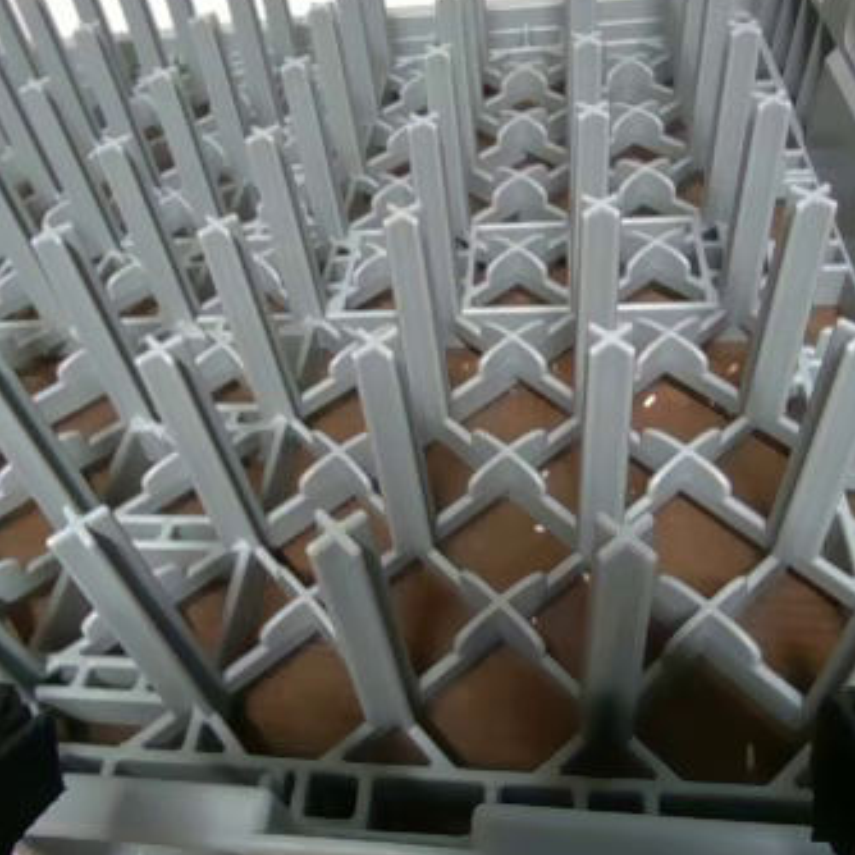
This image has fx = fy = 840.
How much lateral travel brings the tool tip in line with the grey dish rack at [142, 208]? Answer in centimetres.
left: 9.6
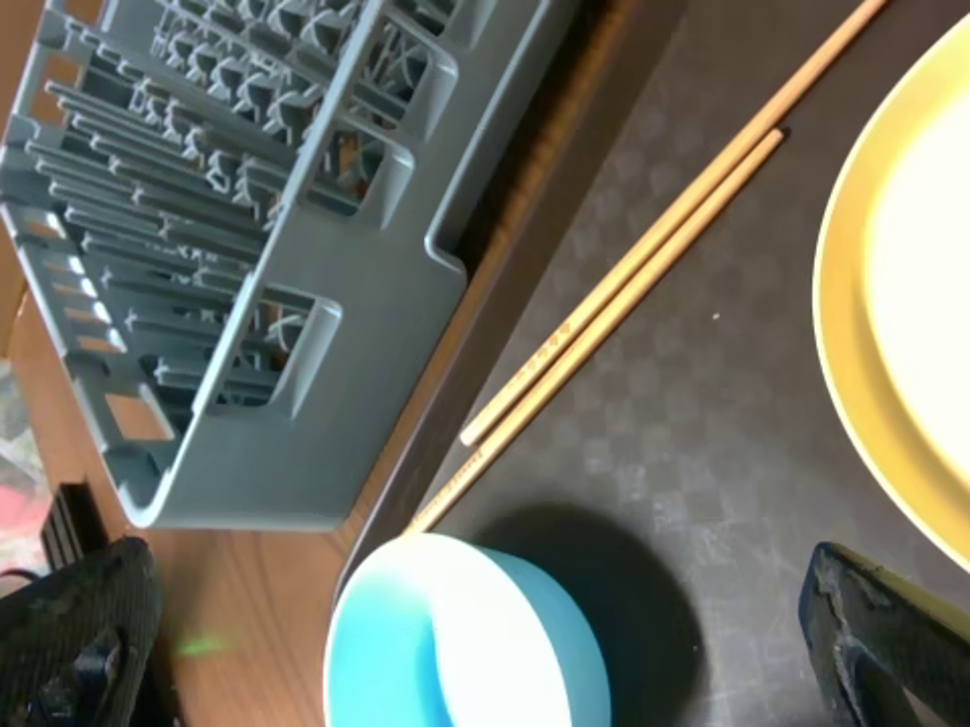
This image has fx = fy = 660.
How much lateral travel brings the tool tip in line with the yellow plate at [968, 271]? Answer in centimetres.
right: 14.0
